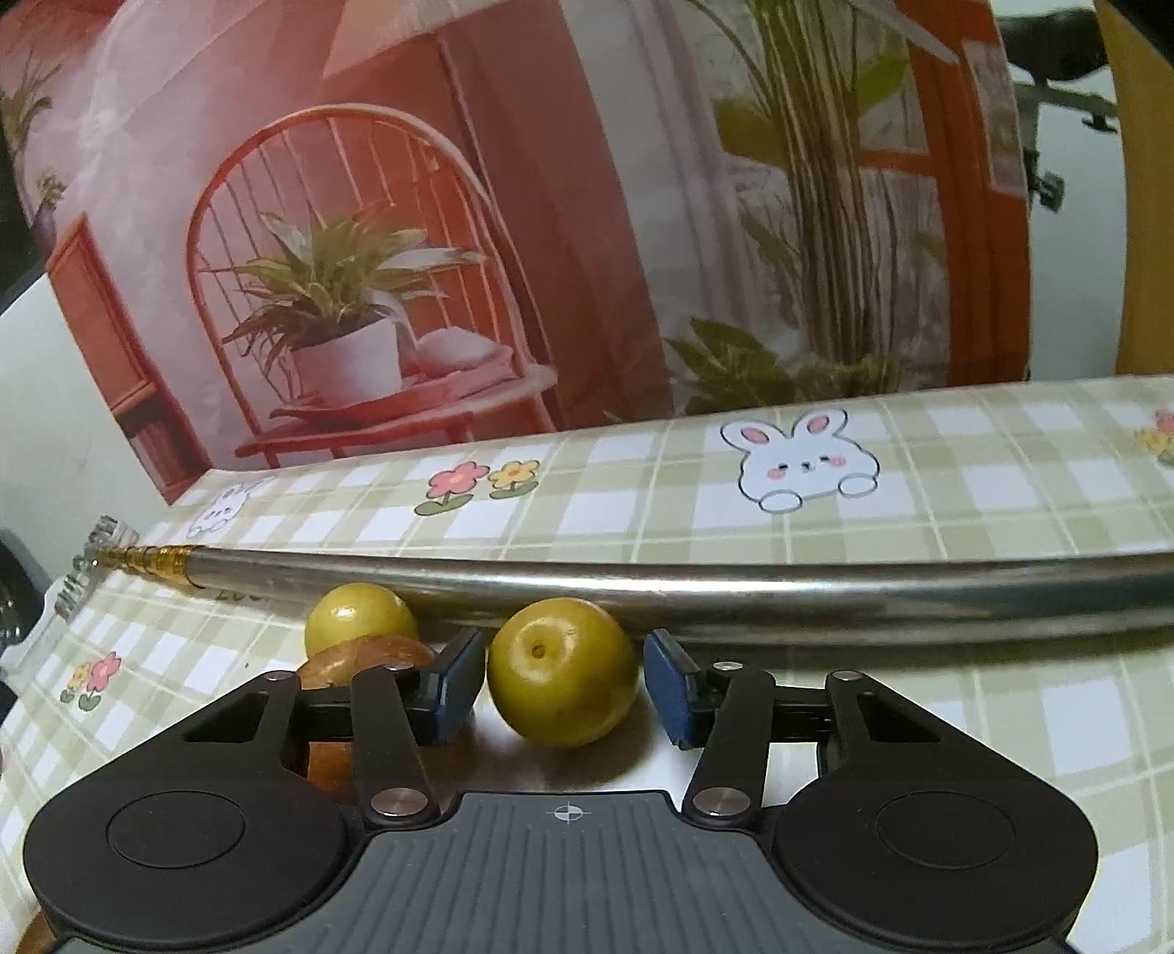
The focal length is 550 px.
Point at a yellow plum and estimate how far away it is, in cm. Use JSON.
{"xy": [561, 679], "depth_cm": 14.7}
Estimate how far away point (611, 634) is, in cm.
15.5
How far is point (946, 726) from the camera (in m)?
0.064
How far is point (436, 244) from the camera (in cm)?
46.6
